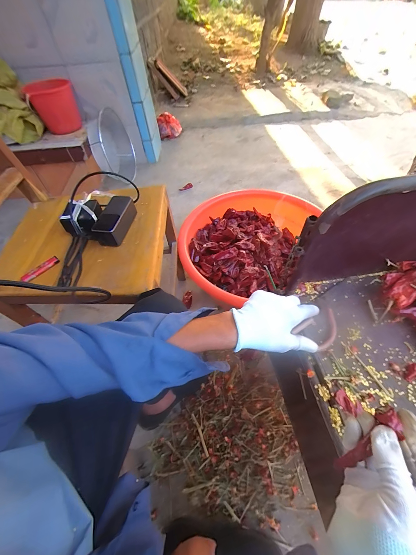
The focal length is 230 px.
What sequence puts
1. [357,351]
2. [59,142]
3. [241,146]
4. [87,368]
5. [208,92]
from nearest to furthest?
[87,368] < [357,351] < [59,142] < [241,146] < [208,92]

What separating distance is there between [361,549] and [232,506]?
1.766ft

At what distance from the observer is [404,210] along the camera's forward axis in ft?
1.113

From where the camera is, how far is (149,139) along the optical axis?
1514 millimetres

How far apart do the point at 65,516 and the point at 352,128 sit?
239.2cm

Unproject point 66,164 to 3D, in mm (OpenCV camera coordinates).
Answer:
(-764, -608, 1246)

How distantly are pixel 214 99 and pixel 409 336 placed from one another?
2.384m

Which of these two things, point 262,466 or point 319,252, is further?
point 262,466

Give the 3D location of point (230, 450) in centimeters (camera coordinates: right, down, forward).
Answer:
(6.0, 46.6, 62.3)

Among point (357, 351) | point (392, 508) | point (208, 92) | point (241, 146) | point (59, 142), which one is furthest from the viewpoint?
point (208, 92)

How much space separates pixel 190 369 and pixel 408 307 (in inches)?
15.10

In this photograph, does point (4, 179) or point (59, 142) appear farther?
point (59, 142)

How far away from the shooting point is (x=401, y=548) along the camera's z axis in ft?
0.547

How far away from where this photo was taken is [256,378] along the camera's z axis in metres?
0.744

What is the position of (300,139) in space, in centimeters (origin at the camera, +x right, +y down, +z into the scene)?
(64.1, -95.2, 159.8)

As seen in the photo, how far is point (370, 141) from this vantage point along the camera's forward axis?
5.418 ft

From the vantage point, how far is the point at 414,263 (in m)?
0.449

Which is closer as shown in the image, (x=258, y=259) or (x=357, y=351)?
(x=357, y=351)

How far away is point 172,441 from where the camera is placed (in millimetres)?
659

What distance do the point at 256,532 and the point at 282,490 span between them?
105 mm

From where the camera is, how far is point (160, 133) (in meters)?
1.699

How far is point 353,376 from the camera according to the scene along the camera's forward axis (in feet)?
1.148

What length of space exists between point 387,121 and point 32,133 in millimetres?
2444
